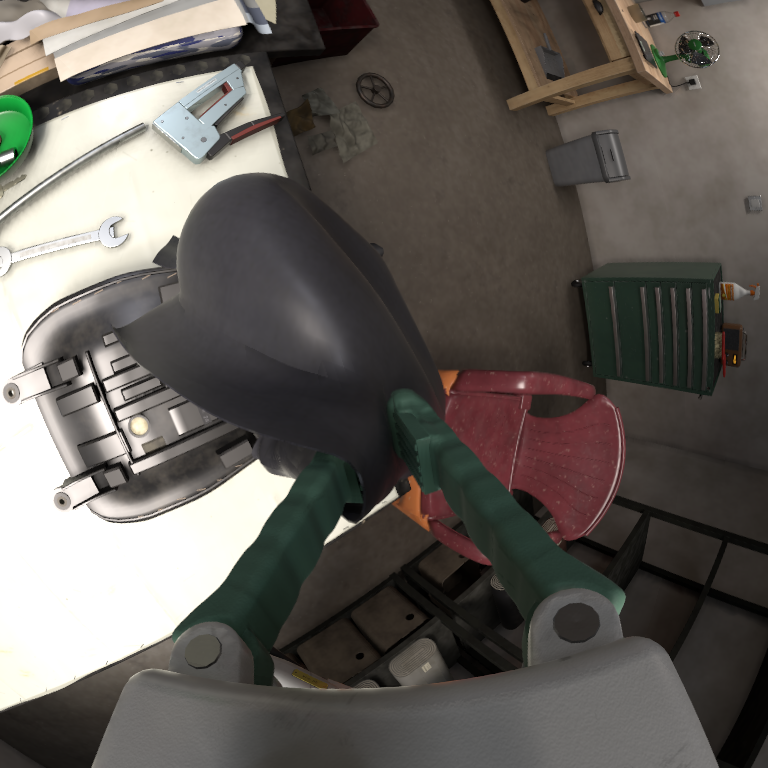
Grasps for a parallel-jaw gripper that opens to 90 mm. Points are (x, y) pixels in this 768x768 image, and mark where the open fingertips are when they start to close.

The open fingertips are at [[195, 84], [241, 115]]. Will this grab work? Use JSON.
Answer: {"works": true}

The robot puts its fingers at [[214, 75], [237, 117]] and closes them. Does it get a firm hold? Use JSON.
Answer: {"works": true}

